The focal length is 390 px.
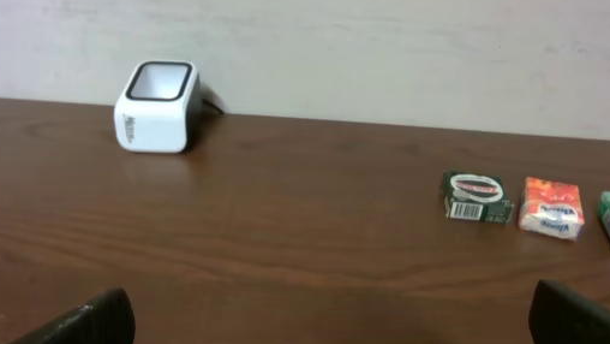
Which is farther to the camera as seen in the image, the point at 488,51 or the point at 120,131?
the point at 488,51

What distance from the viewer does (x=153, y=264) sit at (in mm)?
342

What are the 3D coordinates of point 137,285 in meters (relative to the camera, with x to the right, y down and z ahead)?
(-0.135, 0.092, 0.320)

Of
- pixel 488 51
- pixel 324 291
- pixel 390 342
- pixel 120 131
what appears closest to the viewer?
pixel 390 342

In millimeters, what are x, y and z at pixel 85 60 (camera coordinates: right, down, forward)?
(-338, -172, 620)

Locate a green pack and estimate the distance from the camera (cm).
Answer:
(478, 199), 38.9 cm

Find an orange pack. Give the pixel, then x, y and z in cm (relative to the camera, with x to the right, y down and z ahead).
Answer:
(550, 208), at (24.9, 3.7, 38.0)

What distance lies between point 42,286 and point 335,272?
23.7cm

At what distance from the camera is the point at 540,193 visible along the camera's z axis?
1.318 ft

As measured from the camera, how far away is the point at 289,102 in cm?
61.4

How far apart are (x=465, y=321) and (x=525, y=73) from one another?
41.7 cm

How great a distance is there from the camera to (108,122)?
1.962 feet

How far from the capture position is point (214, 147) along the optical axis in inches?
21.01

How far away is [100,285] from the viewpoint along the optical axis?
320 millimetres

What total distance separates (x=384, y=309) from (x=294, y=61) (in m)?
0.399

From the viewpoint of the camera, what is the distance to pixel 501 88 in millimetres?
565

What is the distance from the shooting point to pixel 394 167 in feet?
1.615

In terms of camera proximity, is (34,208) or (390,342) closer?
(390,342)

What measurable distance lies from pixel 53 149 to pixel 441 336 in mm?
511
